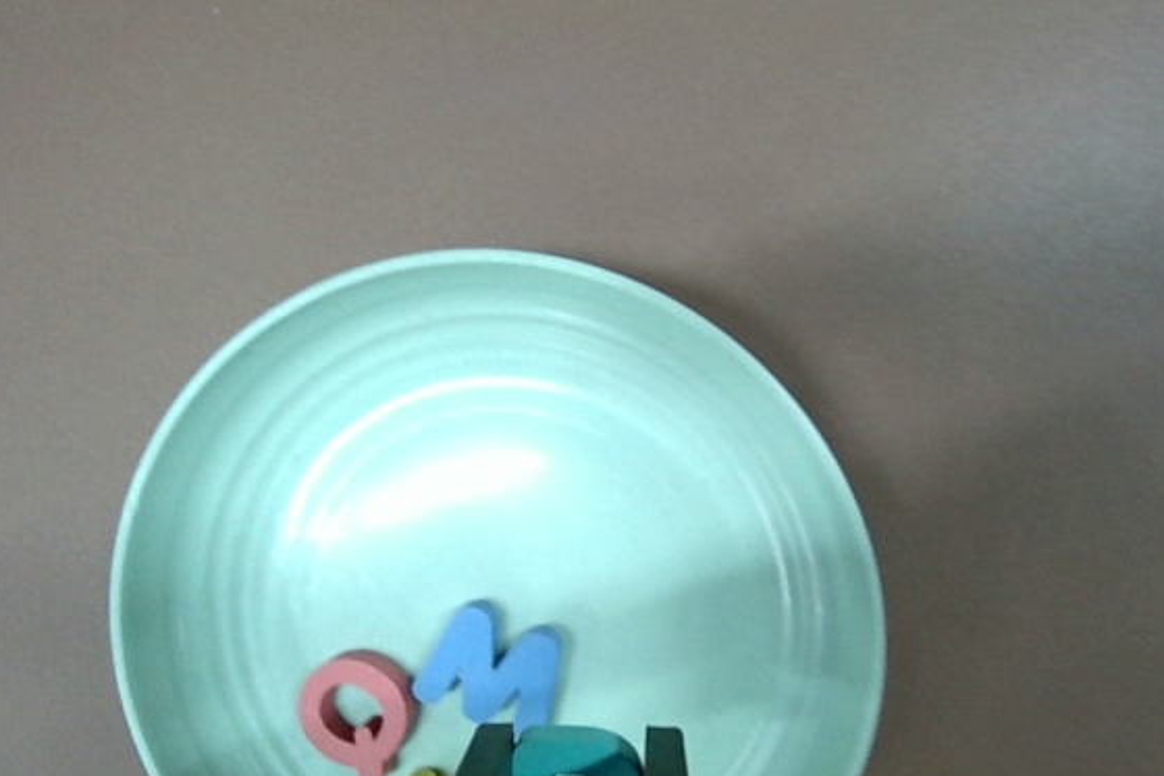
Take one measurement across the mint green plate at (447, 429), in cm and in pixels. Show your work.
Actual size ~ 19.2 cm
Edge pixels: (117, 551), (872, 554)
Apparent size = sqrt((872 - 117)**2 + (554 - 551)**2) = 755 px
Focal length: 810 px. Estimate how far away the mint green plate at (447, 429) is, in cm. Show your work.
Distance from the camera = focal length * actual size / apparent size = 810 * 19.2 / 755 = 20.6 cm
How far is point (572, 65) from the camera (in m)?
0.208
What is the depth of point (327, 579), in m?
0.227
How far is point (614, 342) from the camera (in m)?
0.202
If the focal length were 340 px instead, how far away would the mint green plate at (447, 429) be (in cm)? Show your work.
Distance from the camera = focal length * actual size / apparent size = 340 * 19.2 / 755 = 8.6 cm
